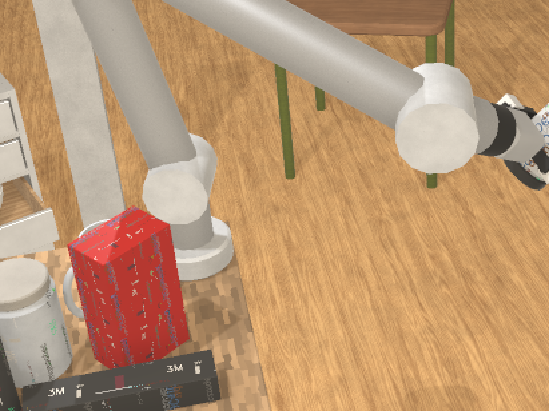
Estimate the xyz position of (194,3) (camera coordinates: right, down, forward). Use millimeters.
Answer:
(-82, -206, 1066)

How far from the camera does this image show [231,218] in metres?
2.678

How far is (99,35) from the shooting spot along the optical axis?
1162 mm

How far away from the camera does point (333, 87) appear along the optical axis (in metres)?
1.049

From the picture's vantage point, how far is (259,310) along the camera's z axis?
2.361 meters

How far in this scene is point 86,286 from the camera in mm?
1138

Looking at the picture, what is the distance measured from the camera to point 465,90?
1.039m

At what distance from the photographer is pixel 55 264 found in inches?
54.19

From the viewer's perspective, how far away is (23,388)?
113.1 centimetres

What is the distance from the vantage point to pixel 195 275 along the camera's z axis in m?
1.314
